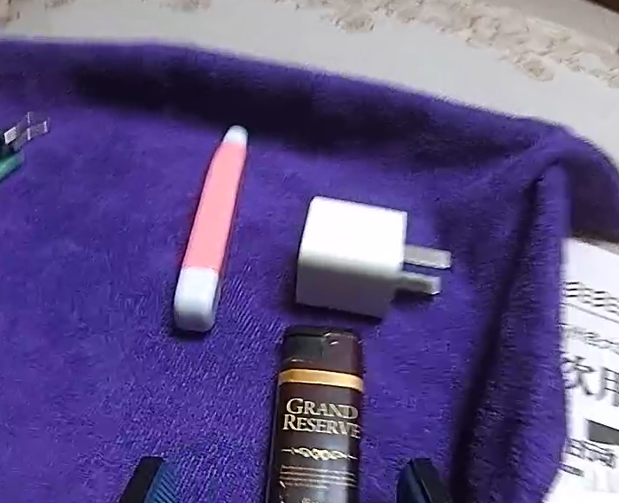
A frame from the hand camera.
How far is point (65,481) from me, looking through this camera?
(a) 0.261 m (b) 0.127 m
b
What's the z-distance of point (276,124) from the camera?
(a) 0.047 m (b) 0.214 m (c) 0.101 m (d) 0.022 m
b
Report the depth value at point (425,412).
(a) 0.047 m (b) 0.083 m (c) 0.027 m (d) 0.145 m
d
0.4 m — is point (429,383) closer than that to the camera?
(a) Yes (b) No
a
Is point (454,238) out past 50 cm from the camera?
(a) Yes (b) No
b
